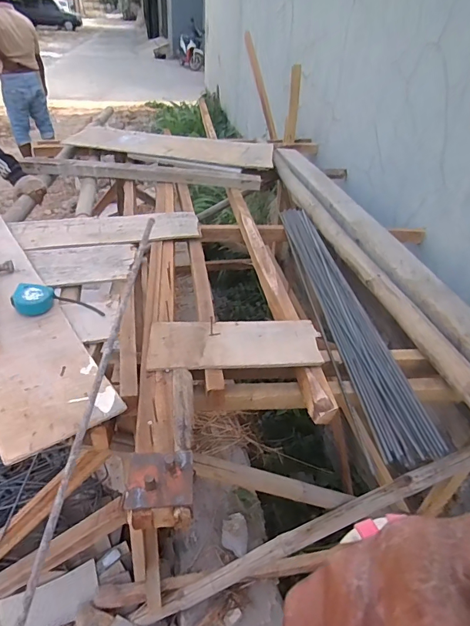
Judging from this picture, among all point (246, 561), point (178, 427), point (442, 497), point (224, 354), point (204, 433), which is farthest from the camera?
point (204, 433)

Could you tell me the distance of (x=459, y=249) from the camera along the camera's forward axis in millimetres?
1566

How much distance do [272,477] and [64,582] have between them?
817mm

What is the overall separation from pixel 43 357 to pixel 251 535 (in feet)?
3.65

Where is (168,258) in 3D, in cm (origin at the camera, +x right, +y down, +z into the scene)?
(-19.6, -16.0, 119.2)

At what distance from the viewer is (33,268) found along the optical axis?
1087 millimetres

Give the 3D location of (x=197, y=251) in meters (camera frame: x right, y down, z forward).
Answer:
(-0.112, -0.187, 1.223)

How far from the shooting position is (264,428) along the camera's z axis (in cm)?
261.4

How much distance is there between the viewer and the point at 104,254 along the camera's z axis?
1165mm

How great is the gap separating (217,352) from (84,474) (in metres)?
0.54

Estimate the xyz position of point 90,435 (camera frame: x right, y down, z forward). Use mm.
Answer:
(-281, 239, 792)

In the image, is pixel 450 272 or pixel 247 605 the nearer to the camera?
pixel 247 605

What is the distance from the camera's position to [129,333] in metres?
0.89

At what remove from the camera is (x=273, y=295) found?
109.4cm

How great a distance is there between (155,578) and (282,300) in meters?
1.01

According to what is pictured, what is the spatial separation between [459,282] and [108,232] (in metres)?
1.35

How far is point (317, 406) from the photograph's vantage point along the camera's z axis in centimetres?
80.7

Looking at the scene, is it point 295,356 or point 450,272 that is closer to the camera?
point 295,356

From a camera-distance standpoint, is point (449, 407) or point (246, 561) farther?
point (449, 407)

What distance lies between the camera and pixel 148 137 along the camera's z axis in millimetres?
2180

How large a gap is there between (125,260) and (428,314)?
0.83 metres

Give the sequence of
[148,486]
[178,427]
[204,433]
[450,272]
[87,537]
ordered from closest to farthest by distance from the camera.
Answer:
[148,486] < [178,427] < [87,537] < [450,272] < [204,433]

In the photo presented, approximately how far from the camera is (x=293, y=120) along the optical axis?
260.4 cm
